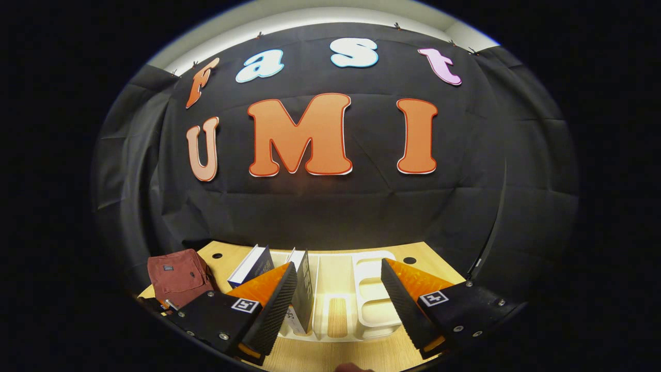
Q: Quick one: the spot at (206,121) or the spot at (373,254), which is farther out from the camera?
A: The spot at (206,121)
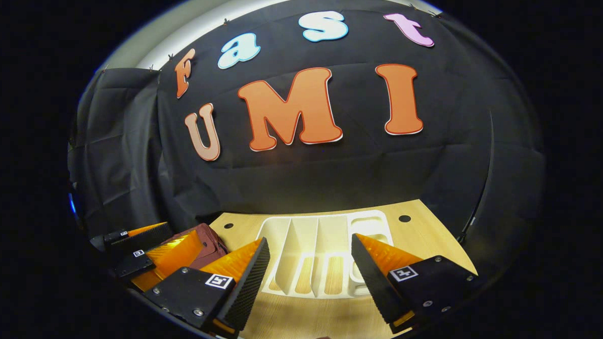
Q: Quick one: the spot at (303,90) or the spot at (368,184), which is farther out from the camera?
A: The spot at (368,184)
